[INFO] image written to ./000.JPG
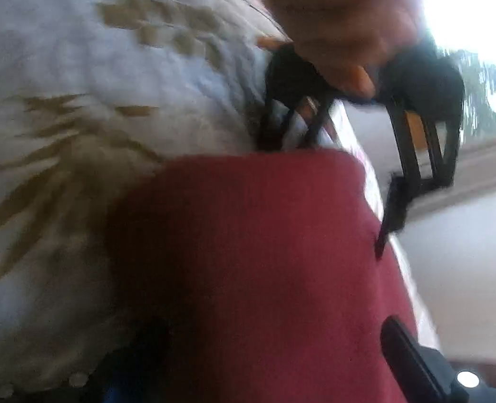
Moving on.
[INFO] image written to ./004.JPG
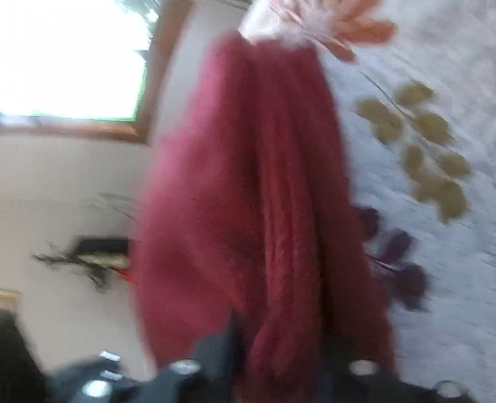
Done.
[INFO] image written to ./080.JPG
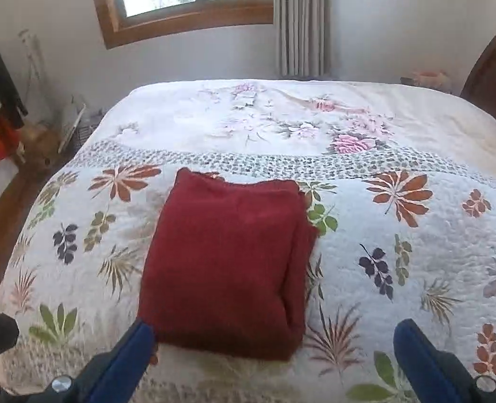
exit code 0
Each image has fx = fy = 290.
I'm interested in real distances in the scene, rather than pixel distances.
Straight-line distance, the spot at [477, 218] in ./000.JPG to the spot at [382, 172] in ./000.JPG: 0.7m.
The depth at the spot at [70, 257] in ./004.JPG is 2.0m.
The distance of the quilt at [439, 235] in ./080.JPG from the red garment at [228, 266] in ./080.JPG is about 0.4m.
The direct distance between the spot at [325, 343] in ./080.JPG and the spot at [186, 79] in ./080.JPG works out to 2.1m.
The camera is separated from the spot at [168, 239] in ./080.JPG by 0.4m.
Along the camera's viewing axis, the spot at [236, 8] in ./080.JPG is 1.6m out.
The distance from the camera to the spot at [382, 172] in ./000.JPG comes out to 1.6m.
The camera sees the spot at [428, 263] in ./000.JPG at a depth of 1.6m.
